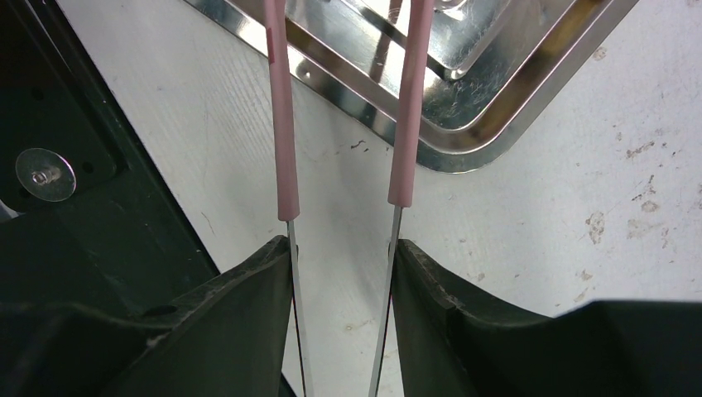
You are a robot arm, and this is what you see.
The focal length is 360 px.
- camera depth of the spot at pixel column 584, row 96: 18.7 cm.
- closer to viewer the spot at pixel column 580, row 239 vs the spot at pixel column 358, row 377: The spot at pixel column 580, row 239.
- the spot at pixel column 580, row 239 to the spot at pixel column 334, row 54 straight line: 18.3 cm.
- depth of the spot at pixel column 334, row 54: 17.7 cm.
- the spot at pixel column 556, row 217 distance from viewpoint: 21.4 cm.
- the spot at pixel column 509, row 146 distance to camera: 18.6 cm.
